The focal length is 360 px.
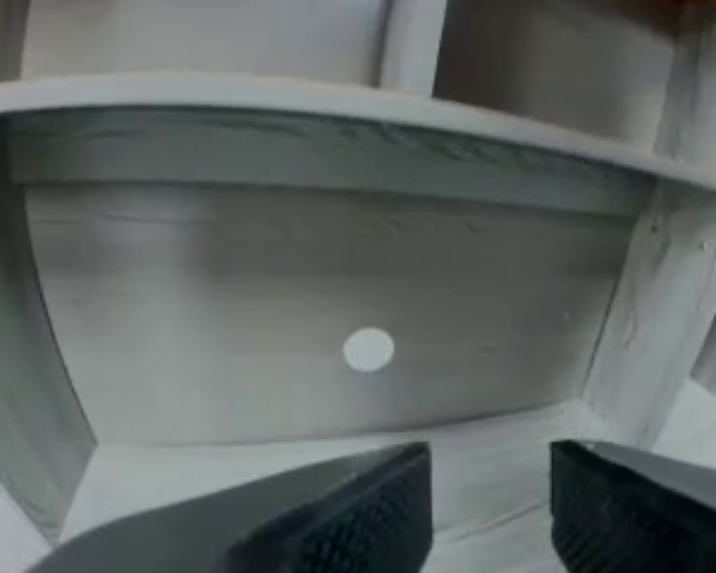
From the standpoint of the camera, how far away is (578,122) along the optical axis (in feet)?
0.913

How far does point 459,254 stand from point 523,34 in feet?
0.692

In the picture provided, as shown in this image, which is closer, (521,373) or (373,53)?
(373,53)

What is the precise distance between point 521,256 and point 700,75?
275 mm

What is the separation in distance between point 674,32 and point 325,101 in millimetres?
394

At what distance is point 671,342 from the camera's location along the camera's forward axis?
27.4 centimetres

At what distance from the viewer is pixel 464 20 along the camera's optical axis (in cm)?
24.3

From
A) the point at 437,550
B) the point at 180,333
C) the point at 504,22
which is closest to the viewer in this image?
the point at 504,22

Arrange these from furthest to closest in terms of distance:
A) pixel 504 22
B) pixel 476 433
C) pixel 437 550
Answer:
pixel 476 433, pixel 437 550, pixel 504 22

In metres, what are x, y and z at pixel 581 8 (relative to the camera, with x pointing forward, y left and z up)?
(0.233, -0.182, 0.262)

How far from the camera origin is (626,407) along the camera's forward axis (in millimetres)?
340

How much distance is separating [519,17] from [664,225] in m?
0.260

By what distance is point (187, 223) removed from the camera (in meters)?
0.301

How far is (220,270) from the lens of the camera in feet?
1.054

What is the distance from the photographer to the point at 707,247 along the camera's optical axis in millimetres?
227

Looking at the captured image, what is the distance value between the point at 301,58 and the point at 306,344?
24.7cm

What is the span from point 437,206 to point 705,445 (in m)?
0.477

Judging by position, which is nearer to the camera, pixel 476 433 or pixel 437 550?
pixel 437 550

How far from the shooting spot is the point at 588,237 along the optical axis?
1.081 ft

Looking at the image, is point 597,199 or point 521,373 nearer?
point 597,199

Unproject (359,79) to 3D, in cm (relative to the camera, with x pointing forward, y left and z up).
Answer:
(26.5, 0.7, 15.9)

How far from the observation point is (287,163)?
0.275 metres

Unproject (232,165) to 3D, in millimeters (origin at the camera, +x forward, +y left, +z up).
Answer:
(275, 97, 88)
